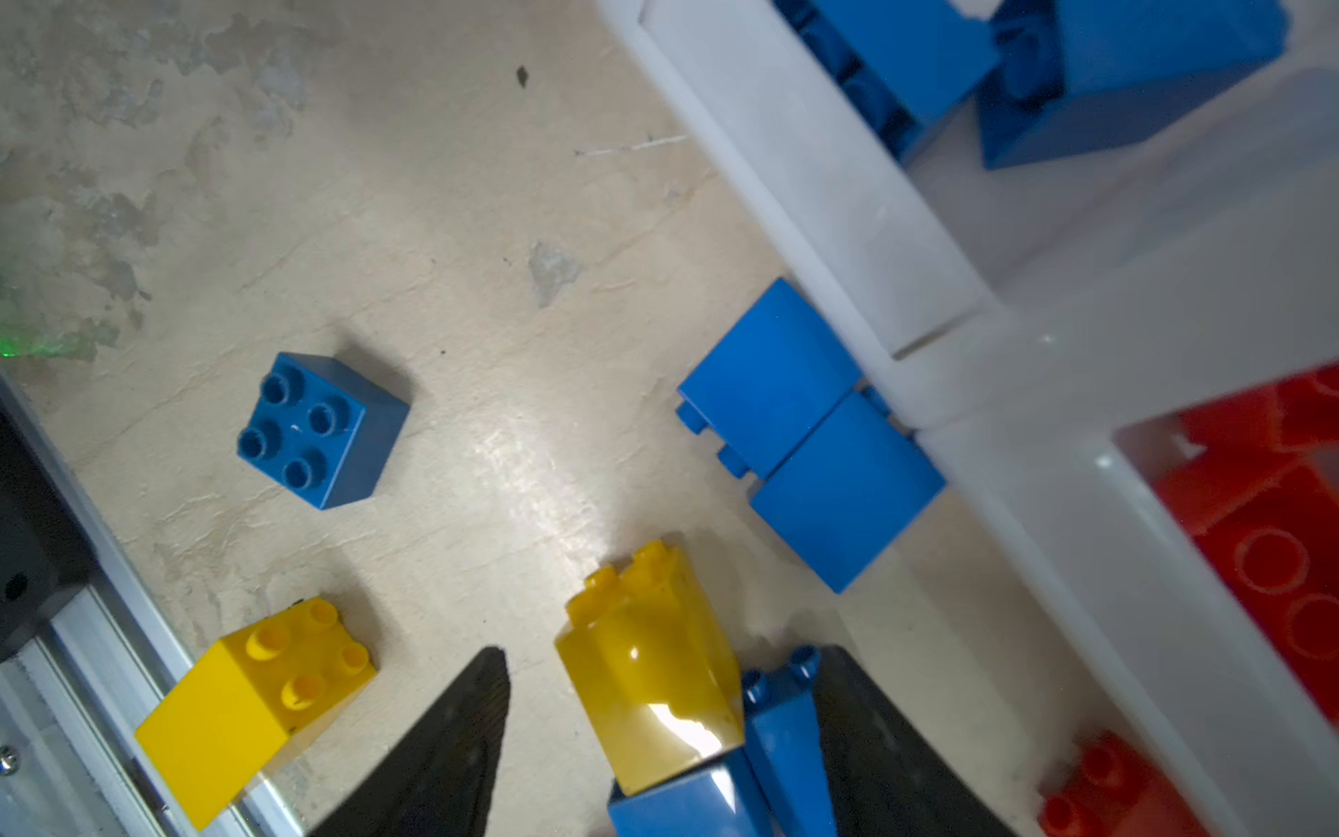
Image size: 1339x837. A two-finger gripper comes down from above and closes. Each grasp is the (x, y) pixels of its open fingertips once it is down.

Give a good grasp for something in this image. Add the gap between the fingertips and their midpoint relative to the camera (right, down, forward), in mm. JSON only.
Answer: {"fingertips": [[298, 525], [386, 333]], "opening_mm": 65, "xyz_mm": [-101, 5, 148]}

